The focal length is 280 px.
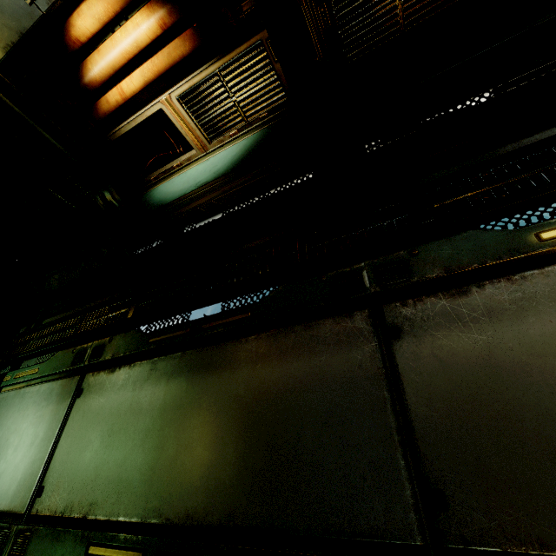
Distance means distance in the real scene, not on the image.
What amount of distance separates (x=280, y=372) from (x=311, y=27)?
329 cm

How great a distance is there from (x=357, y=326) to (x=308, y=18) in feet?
9.69

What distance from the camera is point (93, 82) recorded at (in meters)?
3.54

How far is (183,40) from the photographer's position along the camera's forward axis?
10.5ft

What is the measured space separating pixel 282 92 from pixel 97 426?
4.43 meters

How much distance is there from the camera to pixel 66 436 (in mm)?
3029

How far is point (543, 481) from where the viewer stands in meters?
1.30

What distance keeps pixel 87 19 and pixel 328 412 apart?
4.61 metres

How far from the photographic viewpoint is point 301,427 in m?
1.94

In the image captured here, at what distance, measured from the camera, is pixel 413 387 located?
175cm

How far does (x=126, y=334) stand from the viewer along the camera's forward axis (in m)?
3.44

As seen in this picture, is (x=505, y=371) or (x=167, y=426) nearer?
(x=505, y=371)

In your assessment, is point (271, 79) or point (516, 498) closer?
point (516, 498)

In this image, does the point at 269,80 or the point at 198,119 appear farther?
the point at 198,119

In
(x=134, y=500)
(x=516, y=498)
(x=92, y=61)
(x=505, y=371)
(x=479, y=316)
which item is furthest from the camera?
(x=92, y=61)

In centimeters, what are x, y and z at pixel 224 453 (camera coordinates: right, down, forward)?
(-40, 132, 210)

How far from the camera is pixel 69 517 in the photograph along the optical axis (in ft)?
8.03

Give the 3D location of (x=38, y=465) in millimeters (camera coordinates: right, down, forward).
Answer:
(-2578, 2016, 2994)

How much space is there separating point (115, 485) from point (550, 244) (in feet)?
12.4

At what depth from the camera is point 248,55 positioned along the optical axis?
3258 mm

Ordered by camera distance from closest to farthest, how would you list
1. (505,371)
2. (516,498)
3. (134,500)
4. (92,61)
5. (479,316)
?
(516,498), (505,371), (479,316), (134,500), (92,61)

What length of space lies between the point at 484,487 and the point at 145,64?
4982mm

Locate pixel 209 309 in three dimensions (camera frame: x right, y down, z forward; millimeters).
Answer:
(-1520, 707, 6195)
